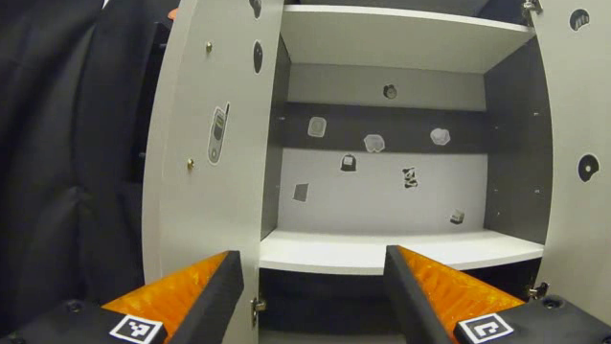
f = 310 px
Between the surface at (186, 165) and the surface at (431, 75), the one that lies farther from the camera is the surface at (431, 75).
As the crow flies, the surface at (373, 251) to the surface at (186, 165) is 16.7 inches.
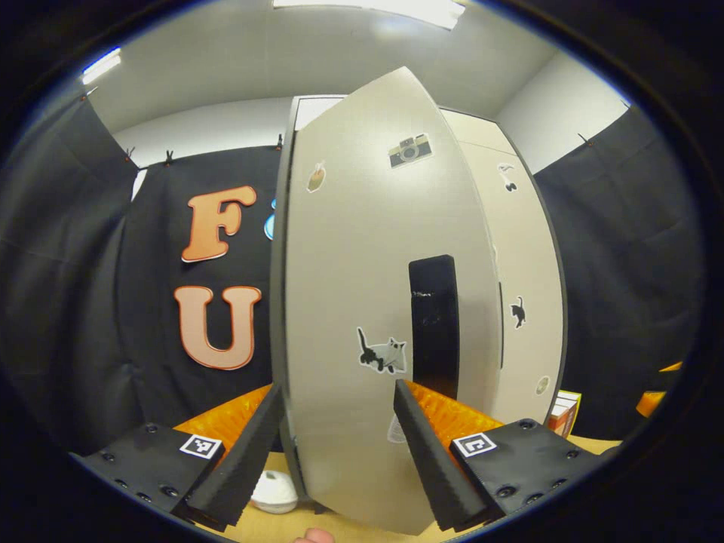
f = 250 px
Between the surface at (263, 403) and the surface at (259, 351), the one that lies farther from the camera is the surface at (259, 351).
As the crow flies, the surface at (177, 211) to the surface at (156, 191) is 6.9 inches.
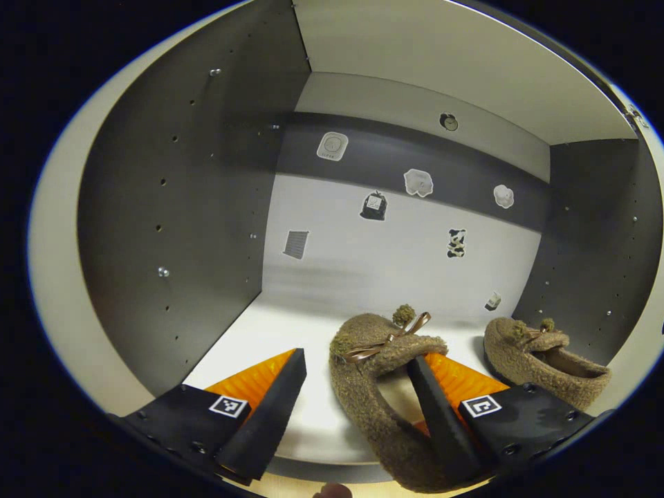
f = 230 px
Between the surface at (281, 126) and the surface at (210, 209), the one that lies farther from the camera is the surface at (281, 126).
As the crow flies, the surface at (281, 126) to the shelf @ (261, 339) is 13.4 inches.
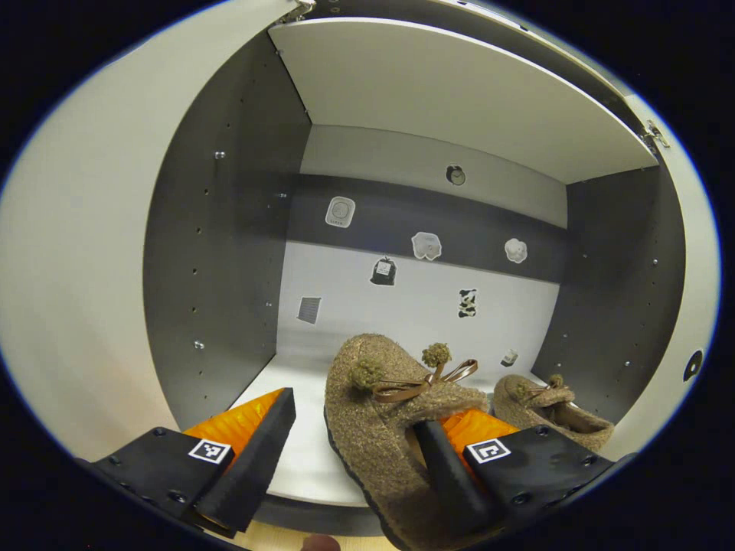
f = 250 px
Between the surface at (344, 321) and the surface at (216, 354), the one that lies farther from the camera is the surface at (344, 321).
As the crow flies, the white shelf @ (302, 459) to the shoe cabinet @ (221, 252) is 9.4 inches.
